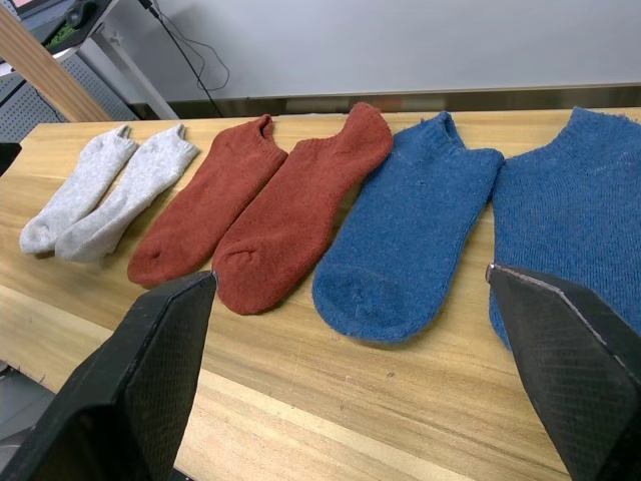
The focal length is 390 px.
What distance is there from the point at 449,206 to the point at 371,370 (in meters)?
0.113

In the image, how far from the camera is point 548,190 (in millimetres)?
235

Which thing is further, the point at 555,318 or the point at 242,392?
the point at 242,392

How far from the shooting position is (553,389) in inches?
2.96

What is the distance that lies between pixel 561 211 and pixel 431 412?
0.135 m

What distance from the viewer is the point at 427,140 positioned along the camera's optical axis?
11.21 inches

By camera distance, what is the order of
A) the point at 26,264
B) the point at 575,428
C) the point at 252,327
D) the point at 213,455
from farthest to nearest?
the point at 26,264 → the point at 252,327 → the point at 213,455 → the point at 575,428

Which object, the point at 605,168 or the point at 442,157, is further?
the point at 442,157

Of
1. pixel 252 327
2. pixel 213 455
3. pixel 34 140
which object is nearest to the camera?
pixel 213 455

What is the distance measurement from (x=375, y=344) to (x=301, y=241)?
3.48 inches

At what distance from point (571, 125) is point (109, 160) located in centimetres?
45.6

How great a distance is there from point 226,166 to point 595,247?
290 mm

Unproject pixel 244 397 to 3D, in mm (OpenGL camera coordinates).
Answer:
(-45, -96, -233)

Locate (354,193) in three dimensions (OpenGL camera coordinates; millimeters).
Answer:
(25, 32, -287)

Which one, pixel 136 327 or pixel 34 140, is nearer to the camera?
pixel 136 327

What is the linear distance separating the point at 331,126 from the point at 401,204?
0.396ft

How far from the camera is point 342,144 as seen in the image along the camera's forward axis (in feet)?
1.012

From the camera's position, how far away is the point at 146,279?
1.016 ft

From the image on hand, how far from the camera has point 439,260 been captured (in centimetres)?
23.3

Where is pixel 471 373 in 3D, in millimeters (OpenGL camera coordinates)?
(76, -69, -197)

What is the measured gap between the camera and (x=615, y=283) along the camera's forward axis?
0.620ft

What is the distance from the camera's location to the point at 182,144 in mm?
406

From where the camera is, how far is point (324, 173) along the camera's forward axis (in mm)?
298
